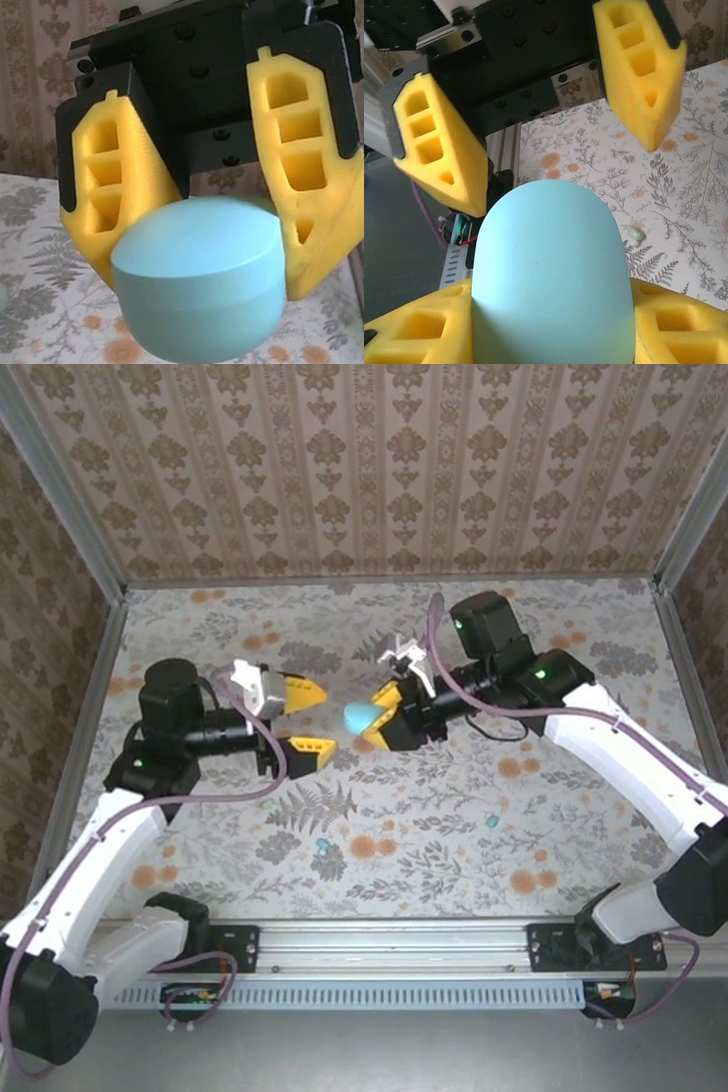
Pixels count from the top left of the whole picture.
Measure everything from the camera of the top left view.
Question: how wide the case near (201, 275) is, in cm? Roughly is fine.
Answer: 4 cm

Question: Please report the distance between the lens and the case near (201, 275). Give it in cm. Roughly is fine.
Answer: 10 cm

